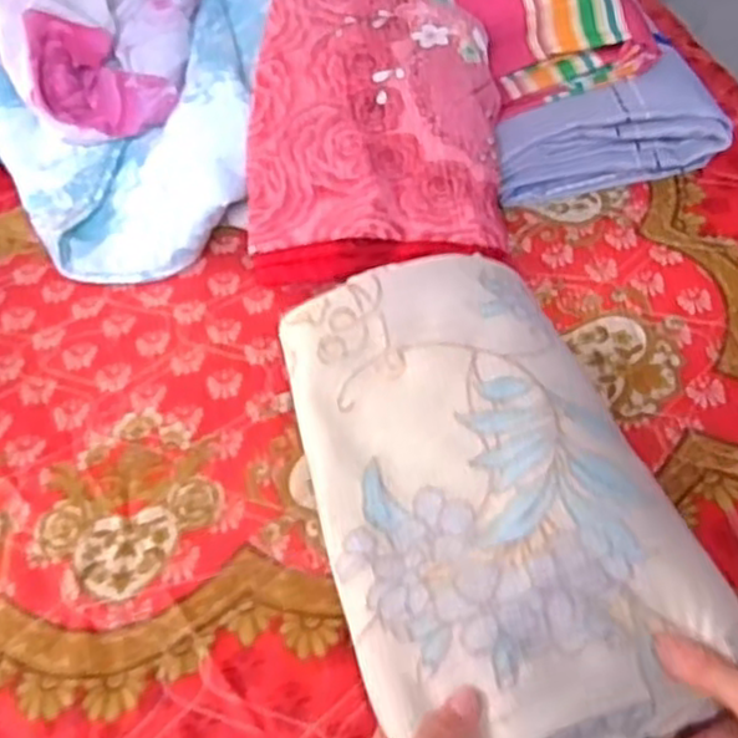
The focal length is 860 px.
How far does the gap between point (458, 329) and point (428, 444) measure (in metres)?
0.085

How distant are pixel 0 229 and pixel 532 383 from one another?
0.686m

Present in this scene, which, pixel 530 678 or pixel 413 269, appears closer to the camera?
pixel 530 678

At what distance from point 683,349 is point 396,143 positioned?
1.112 ft

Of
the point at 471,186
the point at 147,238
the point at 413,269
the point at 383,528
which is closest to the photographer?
the point at 383,528

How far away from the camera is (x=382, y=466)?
0.582 meters

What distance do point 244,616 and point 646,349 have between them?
0.387 metres

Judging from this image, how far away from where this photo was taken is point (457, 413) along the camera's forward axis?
1.883 feet

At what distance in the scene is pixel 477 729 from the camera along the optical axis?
47.8 centimetres

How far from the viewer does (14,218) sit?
0.996 m

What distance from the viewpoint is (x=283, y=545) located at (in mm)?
689

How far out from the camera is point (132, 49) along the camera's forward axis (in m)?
0.954

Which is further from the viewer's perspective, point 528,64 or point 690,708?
point 528,64

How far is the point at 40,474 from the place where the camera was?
757 mm

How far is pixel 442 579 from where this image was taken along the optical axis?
0.532 m

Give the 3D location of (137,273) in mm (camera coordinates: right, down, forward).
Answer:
(-235, -102, 902)

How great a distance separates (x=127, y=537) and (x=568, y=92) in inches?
23.80

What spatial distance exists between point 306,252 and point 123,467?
9.94 inches

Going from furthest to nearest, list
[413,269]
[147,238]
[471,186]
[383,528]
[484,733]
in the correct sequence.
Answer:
[147,238]
[471,186]
[413,269]
[383,528]
[484,733]

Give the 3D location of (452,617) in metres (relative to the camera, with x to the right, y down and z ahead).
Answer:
(0.049, 0.137, 0.513)

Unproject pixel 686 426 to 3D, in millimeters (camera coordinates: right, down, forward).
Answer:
(255, 44, 684)

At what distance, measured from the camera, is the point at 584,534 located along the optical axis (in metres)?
0.514

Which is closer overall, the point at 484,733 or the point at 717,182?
the point at 484,733
